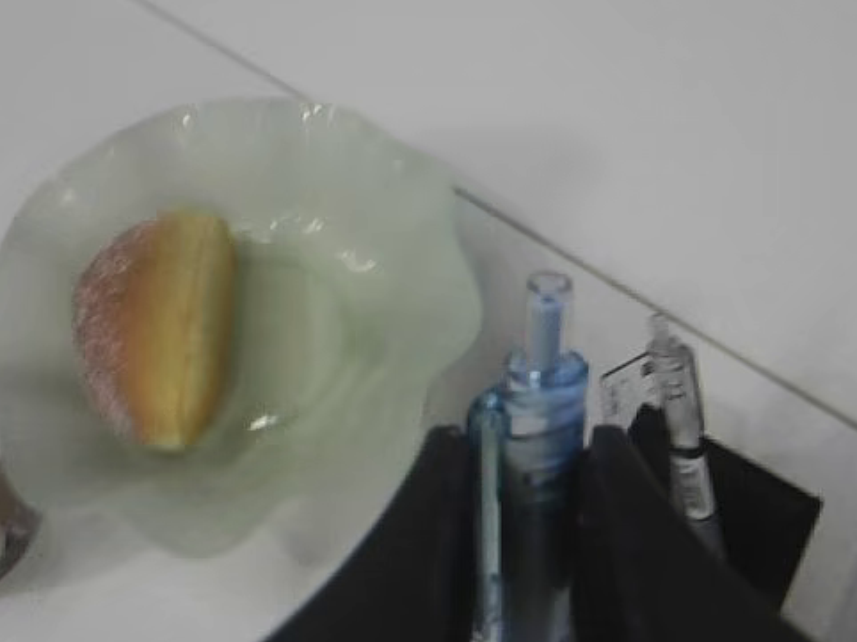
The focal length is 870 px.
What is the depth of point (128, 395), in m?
0.37
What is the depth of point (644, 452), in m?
0.32
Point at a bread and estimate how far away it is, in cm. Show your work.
Pixel: (153, 303)
Endpoints: (144, 445), (158, 218)
Apparent span = sqrt((158 - 144)**2 + (445 - 218)**2) = 227 px
Physical span ~ 10.4 cm
Distance from the camera = focal length * physical span / apparent span = 870 * 10.4 / 227 = 39.9 cm
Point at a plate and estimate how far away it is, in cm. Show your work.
Pixel: (358, 297)
Endpoints: (171, 111), (266, 514)
Apparent span = sqrt((266 - 171)**2 + (514 - 111)**2) = 414 px
Physical span ~ 20.4 cm
Distance from the camera = focal length * physical span / apparent span = 870 * 20.4 / 414 = 42.9 cm
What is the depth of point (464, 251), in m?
0.47
